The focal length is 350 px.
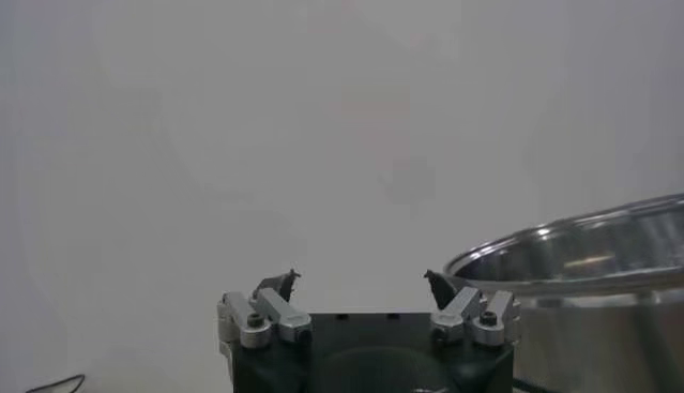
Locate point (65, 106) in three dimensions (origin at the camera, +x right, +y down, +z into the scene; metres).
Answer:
(-0.439, -0.143, 0.558)

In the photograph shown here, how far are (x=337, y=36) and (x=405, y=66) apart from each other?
0.138 meters

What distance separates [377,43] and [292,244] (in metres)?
0.404

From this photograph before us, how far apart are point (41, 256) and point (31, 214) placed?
0.216ft

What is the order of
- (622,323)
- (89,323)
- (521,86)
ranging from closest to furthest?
(622,323) < (89,323) < (521,86)

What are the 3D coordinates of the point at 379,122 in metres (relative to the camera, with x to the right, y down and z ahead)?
(0.069, -0.136, 0.655)

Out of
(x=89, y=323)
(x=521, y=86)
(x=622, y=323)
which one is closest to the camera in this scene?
(x=622, y=323)

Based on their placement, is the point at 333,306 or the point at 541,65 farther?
the point at 541,65

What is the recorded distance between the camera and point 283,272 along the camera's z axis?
59.5cm

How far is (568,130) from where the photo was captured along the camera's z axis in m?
0.721

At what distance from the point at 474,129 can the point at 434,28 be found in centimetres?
21.1

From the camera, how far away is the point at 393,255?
0.636 m

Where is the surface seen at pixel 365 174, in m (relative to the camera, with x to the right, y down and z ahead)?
(0.043, -0.040, 0.641)

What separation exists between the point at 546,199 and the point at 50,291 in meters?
0.874

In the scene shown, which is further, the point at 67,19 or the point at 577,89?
the point at 577,89

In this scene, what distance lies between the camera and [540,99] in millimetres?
719

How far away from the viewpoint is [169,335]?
21.72 inches

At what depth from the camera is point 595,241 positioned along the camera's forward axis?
1.137 feet

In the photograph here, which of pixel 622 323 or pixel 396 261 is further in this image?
pixel 396 261

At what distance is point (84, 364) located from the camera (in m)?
0.524

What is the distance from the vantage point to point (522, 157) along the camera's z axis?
699 millimetres

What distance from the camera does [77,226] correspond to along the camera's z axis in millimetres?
544

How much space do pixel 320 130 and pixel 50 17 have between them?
1.513 ft
